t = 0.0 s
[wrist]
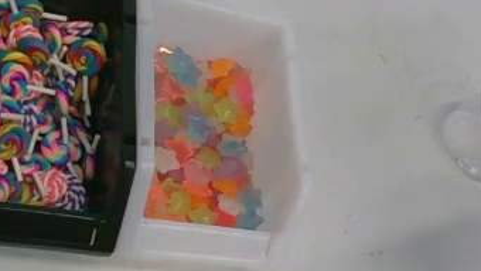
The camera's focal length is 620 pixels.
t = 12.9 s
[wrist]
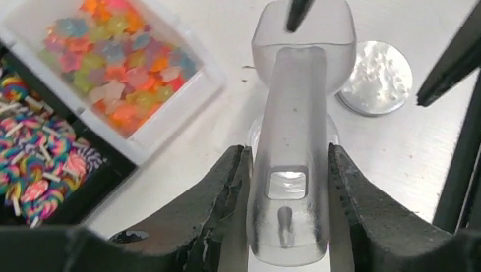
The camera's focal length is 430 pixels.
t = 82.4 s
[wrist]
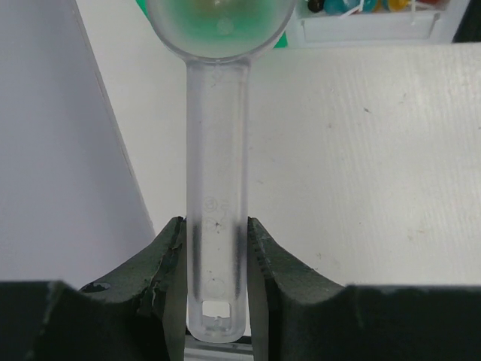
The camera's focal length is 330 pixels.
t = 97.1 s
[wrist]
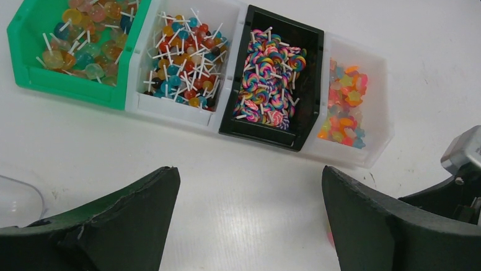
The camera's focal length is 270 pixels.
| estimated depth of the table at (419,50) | 56.8 cm |
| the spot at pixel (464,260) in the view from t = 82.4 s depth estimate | 32.0 cm |
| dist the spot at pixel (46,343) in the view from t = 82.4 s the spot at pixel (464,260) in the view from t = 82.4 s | 37.7 cm |
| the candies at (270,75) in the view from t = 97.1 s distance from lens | 40.9 cm |
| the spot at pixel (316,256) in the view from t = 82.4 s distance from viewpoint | 37.9 cm |
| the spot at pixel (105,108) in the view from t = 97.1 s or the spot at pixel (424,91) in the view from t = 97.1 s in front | the spot at pixel (105,108) in the view from t = 97.1 s |
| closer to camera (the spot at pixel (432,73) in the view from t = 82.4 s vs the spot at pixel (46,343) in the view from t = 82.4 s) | the spot at pixel (46,343) in the view from t = 82.4 s |
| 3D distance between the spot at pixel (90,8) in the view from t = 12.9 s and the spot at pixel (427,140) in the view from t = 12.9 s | 37.6 cm |
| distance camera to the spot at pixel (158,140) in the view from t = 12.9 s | 42.0 cm |
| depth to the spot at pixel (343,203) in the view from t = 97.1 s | 10.9 cm |
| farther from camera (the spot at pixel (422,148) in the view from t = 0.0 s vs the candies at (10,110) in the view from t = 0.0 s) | the spot at pixel (422,148) in the view from t = 0.0 s |
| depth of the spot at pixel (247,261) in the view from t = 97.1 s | 35.3 cm |
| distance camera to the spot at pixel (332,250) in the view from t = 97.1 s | 38.5 cm |
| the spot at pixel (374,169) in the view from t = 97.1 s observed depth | 44.5 cm |
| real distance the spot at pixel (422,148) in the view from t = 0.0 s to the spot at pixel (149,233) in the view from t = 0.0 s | 30.9 cm |
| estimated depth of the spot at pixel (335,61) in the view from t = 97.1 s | 44.0 cm |
